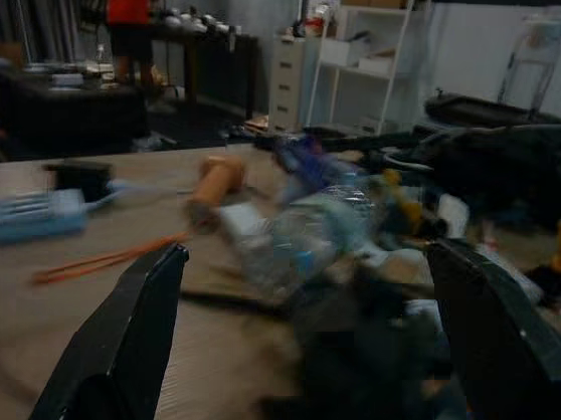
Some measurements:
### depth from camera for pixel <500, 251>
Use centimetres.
Approx. 45cm.

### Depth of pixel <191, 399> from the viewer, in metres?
Approx. 0.25m.

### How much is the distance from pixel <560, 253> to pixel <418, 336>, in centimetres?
Approx. 26cm.

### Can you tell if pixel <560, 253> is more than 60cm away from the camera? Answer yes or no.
No.

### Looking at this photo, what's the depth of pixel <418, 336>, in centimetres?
Approx. 23cm.

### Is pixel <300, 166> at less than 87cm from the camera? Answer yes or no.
Yes.

